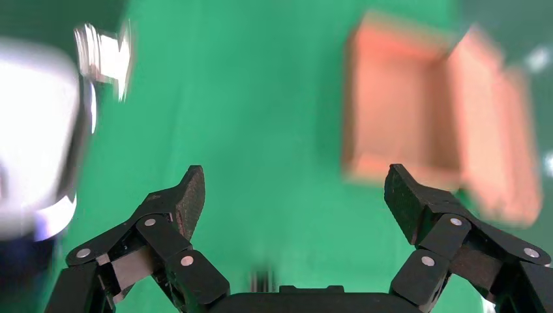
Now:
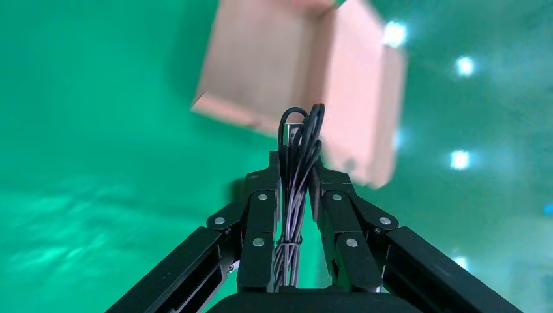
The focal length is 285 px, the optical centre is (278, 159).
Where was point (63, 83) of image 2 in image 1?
[238, 132]
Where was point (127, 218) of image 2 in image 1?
[305, 246]
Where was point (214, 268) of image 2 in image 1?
on the gripper
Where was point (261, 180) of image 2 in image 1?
on the gripper
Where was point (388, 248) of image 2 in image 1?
on the gripper
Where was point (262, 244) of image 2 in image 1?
on the gripper
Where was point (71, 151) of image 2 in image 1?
[253, 190]
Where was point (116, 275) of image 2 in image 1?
hidden
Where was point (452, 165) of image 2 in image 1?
out of view
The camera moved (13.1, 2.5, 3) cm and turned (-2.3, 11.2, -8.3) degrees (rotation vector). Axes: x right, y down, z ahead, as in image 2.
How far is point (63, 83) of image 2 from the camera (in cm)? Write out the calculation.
In image 1: (238, 132)
Lens distortion: small
Corrected for the turn = (238, 132) rotated by (2.3, -11.2, 8.3) degrees = (184, 109)
Disparity in x = 184 - 63 = 121 px
Pixels from centre = 184 - 278 = -94 px
Depth = (focal length * move right - pixels from centre * move ahead) / disparity = (285 * 13.1 - (-94) * 3) / 121 = (3733.5 - (-282)) / 121 = 4015.5 / 121 = 33.2 cm
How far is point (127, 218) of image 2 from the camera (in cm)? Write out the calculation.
In image 1: (305, 246)
Lens distortion: small
Corrected for the turn = (305, 246) rotated by (2.3, -11.2, 8.3) degrees = (237, 233)
Disparity in x = 237 - 127 = 110 px
Pixels from centre = 237 - 278 = -41 px
Depth = (focal length * move right - pixels from centre * move ahead) / disparity = (285 * 13.1 - (-41) * 3) / 110 = (3733.5 - (-123)) / 110 = 3856.5 / 110 = 35.1 cm
